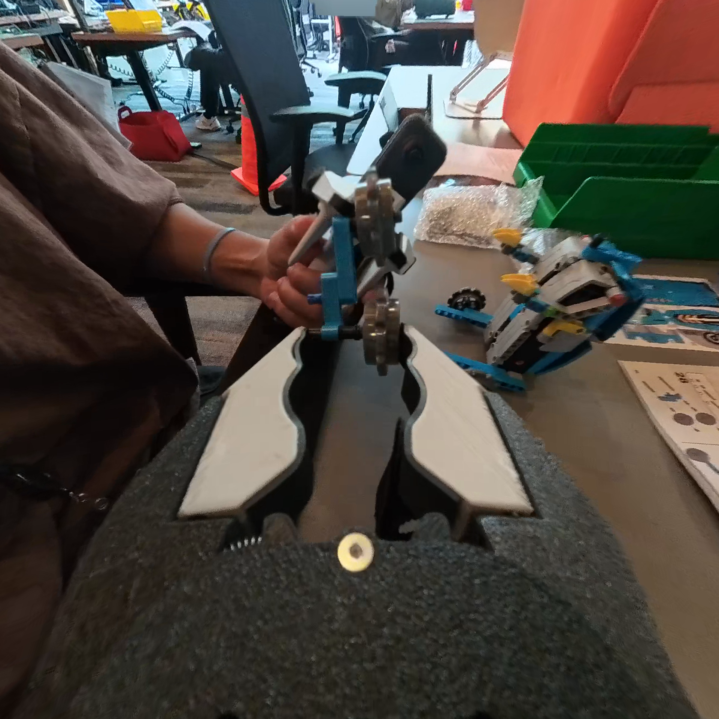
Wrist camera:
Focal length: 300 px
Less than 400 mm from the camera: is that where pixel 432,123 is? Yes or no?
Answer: No
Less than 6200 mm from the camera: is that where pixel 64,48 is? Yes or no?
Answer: Yes
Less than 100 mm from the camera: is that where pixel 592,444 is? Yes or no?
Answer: No
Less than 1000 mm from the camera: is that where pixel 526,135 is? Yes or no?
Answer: Yes
